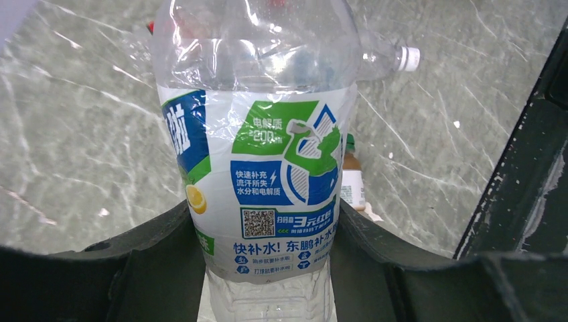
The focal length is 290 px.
- Say whether the point at (118, 227) is located less than 0.5 metres from the camera that shot this. (yes/no)
= Yes.
- Say whether the point at (530, 125) is located less than 0.8 metres from the camera that shot this. (yes/no)
= Yes.
- Say whether the point at (96, 37) is located less than 0.3 metres from the camera that shot this. (yes/no)
= No.
- Say whether the point at (294, 288) is located less than 0.074 metres from the camera that shot this. (yes/no)
= No.
- Say whether the point at (161, 231) is located less than 0.2 metres from the camera that shot this. (yes/no)
= Yes.
- Say whether the point at (499, 105) is located less than 0.8 metres from the camera that shot this. (yes/no)
= Yes.
- Estimate the true distance between the point at (203, 156) and the point at (294, 288). Report lengths in m. Number only.
= 0.066
- What's the depth to the point at (203, 156) in m? Number only.
= 0.082
